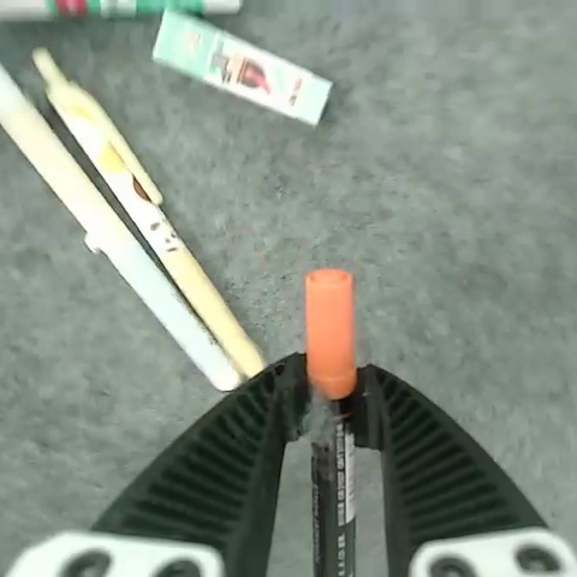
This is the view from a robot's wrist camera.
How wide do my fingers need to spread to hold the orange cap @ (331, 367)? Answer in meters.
0.011 m
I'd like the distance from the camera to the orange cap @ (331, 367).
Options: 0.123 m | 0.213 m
0.123 m
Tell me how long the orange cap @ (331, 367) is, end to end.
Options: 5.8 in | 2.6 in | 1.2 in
1.2 in
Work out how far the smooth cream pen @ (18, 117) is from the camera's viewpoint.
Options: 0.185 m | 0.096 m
0.185 m
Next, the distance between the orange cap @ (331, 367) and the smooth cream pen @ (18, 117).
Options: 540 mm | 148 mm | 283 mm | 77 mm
148 mm
